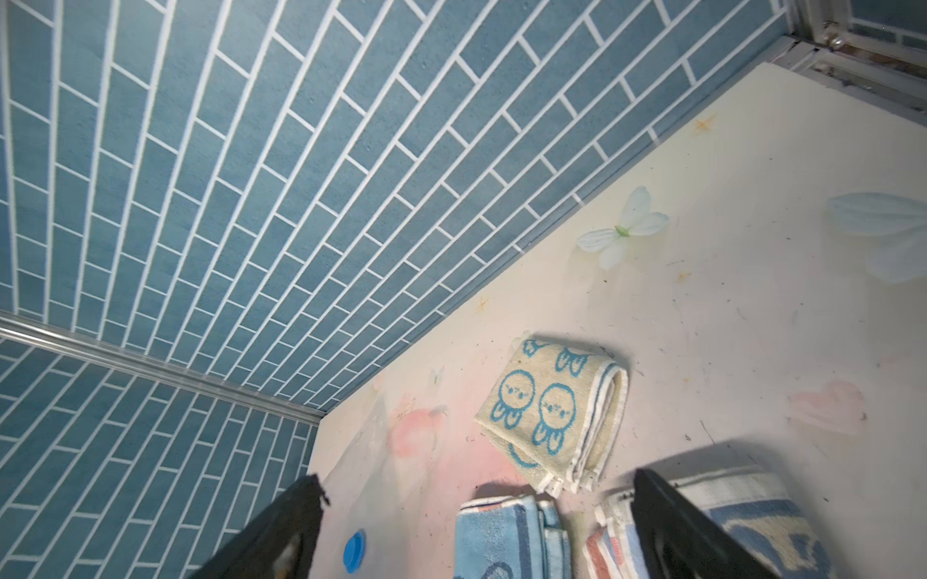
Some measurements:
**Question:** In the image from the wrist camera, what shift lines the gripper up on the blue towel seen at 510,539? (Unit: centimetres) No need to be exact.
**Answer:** right by 4; down by 26

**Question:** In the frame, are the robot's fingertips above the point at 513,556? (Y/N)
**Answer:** Y

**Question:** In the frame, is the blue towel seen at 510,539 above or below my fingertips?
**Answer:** below

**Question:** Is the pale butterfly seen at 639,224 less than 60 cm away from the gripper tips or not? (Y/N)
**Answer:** Y

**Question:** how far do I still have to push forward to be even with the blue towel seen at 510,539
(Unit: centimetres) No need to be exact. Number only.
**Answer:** 13

